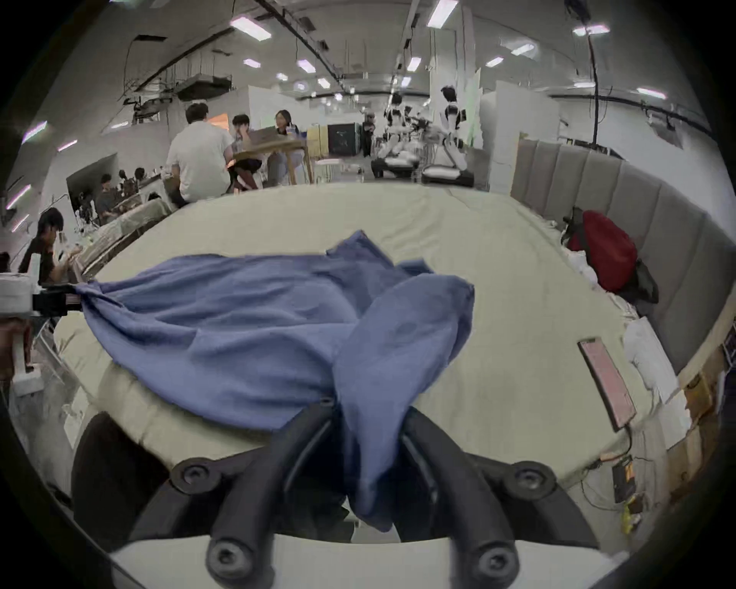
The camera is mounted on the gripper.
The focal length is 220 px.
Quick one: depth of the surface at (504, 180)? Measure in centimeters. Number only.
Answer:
233.5
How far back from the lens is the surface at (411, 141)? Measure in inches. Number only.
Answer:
118.0
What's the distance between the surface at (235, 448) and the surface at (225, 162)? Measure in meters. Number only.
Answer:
2.017
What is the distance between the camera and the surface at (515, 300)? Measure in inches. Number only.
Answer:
12.5
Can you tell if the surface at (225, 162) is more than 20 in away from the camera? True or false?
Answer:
true
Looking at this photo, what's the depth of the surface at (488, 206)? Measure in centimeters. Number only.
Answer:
73.3
